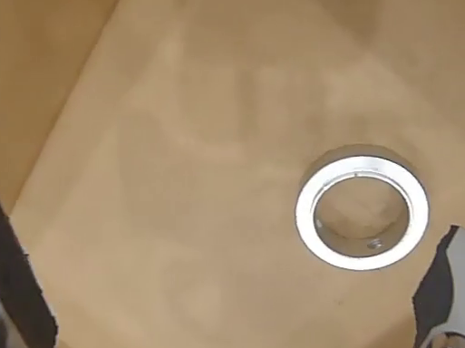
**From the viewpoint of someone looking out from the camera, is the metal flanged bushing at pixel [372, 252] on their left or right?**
right

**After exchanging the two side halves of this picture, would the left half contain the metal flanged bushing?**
yes

